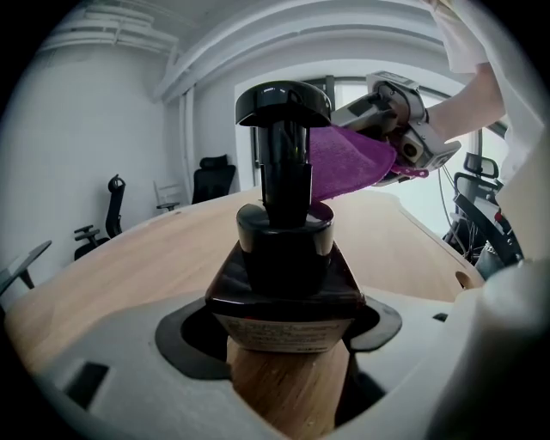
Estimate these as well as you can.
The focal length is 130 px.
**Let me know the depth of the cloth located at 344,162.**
about 9.2 centimeters

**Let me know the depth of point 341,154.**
about 9.3 centimeters

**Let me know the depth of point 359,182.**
about 8.9 centimeters

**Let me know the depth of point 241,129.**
about 122.7 centimeters

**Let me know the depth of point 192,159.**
about 134.2 centimeters

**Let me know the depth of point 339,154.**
about 9.4 centimeters

